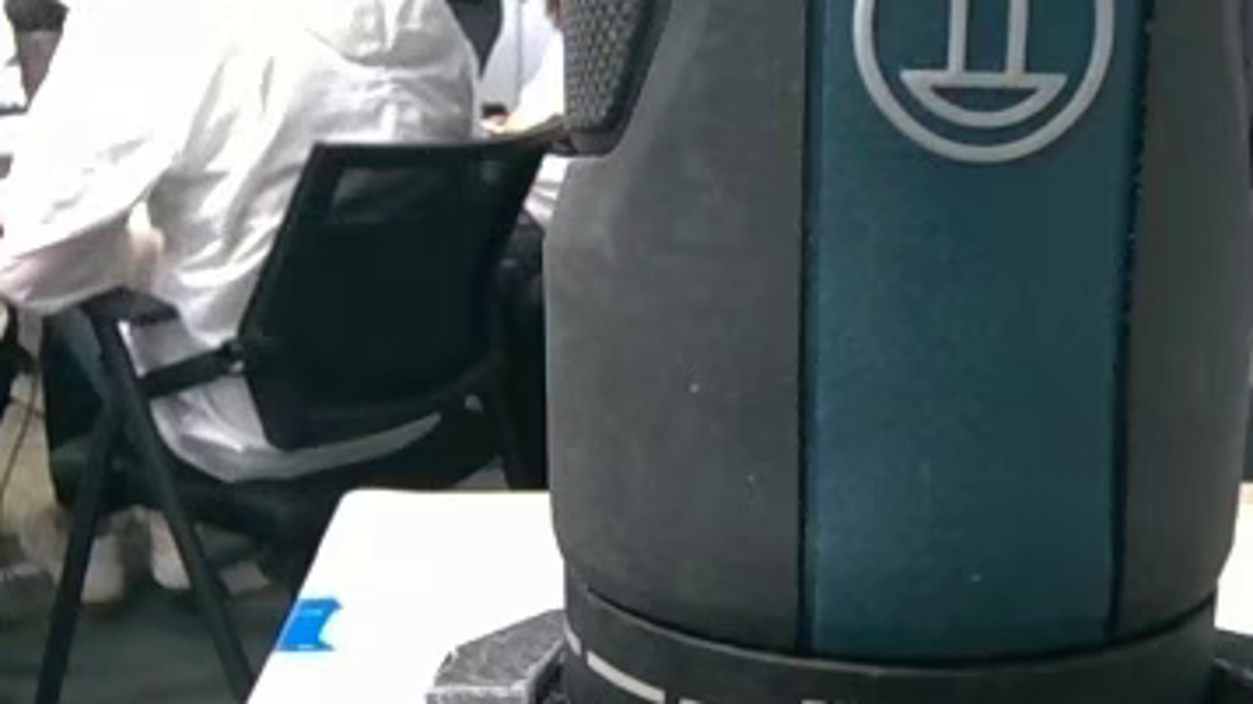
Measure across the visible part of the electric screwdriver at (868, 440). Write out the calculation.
True size: about 3.6 cm
Endpoints: (551, 435), (1240, 448)
Size in the image = sqrt((1240 - 551)^2 + (448 - 435)^2) = 689 px
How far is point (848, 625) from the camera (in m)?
0.067
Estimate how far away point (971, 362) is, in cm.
6.5
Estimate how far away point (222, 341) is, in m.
1.454
